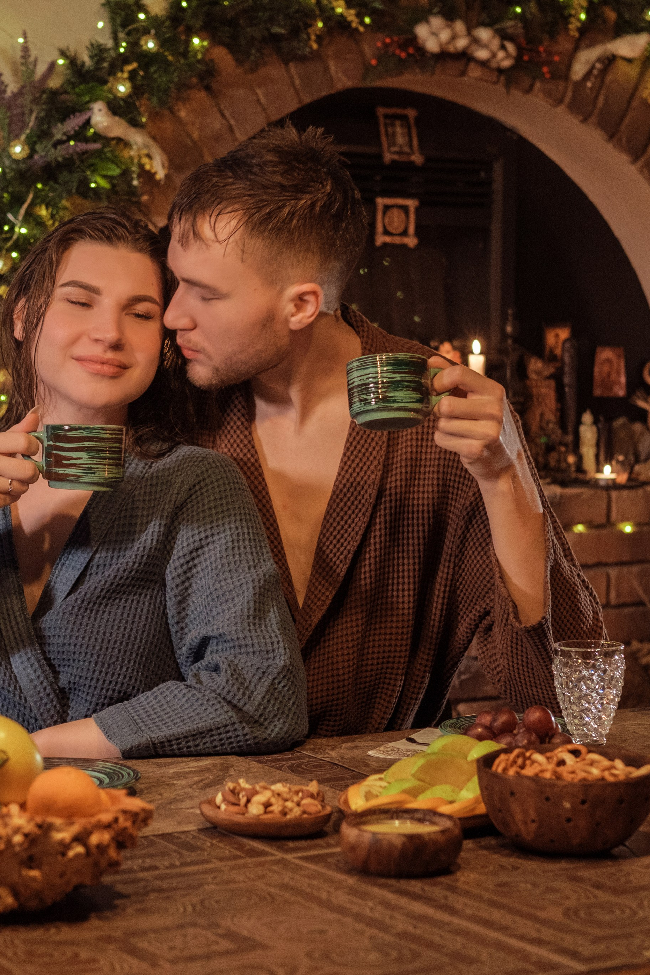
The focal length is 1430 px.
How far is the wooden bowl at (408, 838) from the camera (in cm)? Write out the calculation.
Edges: (339, 838), (463, 838)
Physical size ≈ 8.5 cm
Size in pixels = 463 - 339 = 124 px
Distance = focal length * physical size / size in pixels = 1430 * 8.5 / 124 = 98.0 cm
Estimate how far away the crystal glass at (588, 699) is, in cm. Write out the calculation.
Edges: (588, 640), (588, 744)
Physical size ≈ 10.3 cm
Size in pixels = 744 - 640 = 104 px
Distance = focal length * physical size / size in pixels = 1430 * 10.3 / 104 = 141.6 cm
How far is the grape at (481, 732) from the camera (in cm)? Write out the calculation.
Edges: (467, 727), (493, 739)
Physical size ≈ 2.7 cm
Size in pixels = sqrt((493 - 467)^2 + (739 - 727)^2) = 29 px
Distance = focal length * physical size / size in pixels = 1430 * 2.7 / 29 = 133.1 cm
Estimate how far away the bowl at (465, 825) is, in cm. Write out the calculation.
Edges: (337, 801), (488, 819)
Physical size ≈ 11.7 cm
Size in pixels = sqrt((488 - 337)^2 + (819 - 801)^2) = 152 px
Distance = focal length * physical size / size in pixels = 1430 * 11.7 / 152 = 110.1 cm
